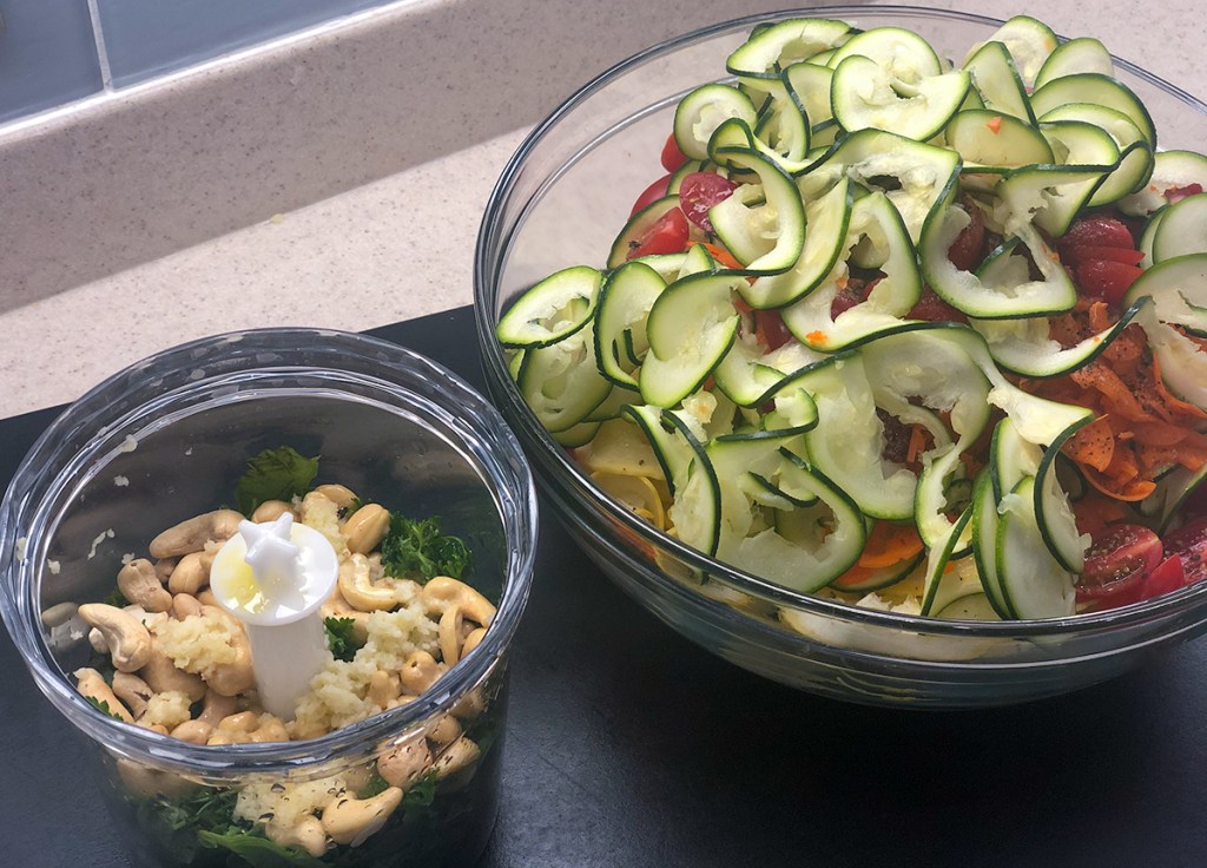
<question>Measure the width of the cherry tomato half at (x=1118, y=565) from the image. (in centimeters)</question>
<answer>Looks like 2.2 cm.</answer>
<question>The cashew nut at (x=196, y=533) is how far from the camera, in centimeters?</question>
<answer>I'd say 47.1 cm.</answer>
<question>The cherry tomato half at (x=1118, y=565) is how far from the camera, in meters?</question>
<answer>The camera is 0.452 m from the cherry tomato half at (x=1118, y=565).</answer>
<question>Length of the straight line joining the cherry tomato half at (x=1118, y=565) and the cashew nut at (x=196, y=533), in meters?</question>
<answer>Around 0.226 m.</answer>
